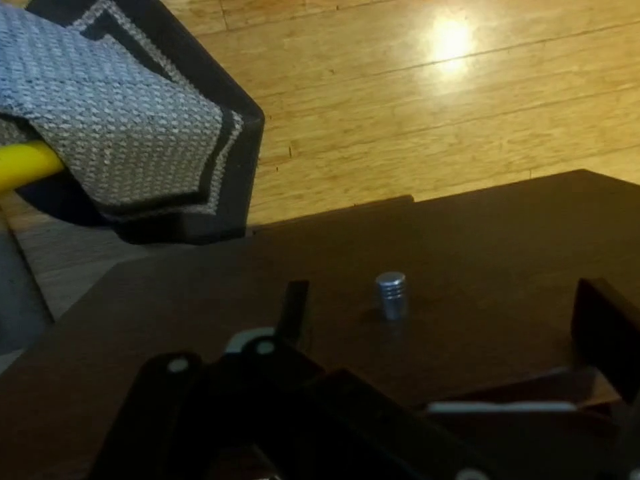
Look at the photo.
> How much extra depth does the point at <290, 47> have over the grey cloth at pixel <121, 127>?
16.5 centimeters
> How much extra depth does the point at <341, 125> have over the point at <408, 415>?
99.0 centimeters
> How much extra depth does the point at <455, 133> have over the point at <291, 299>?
94.6 centimeters
